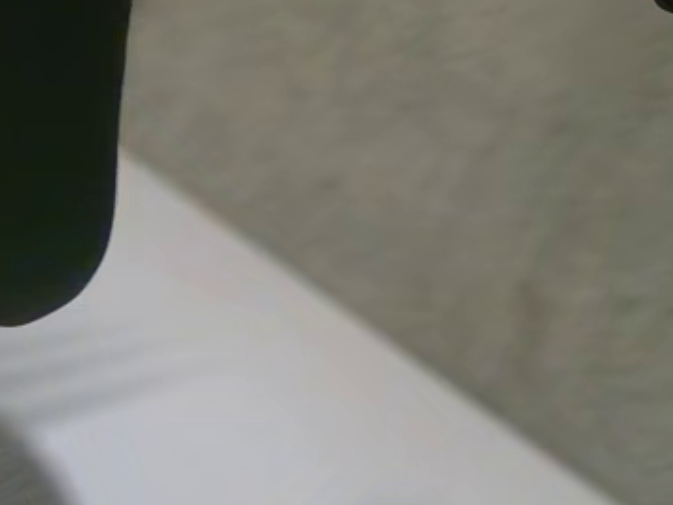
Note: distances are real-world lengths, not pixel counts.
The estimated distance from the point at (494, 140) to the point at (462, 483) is 29.9 cm.
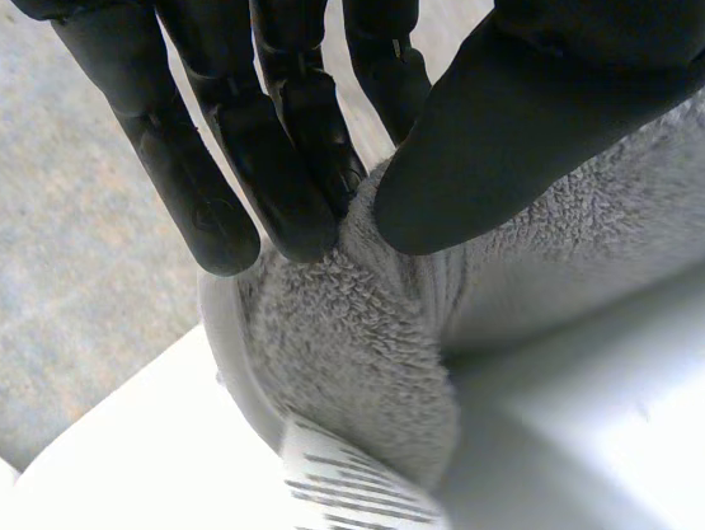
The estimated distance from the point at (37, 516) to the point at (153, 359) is 20.9 cm.
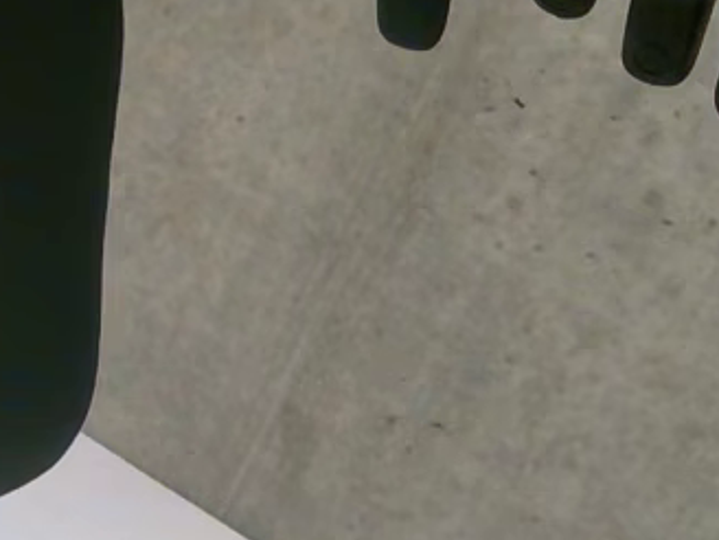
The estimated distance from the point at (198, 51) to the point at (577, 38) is 32.4 cm.
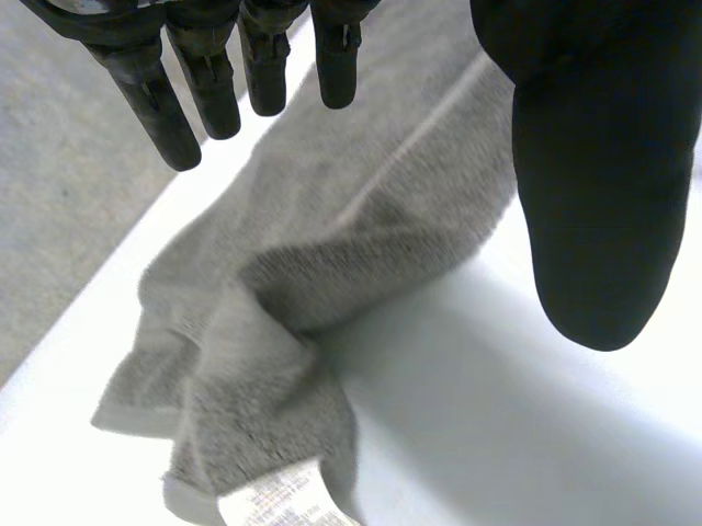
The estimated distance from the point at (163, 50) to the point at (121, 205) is 24.1 cm.
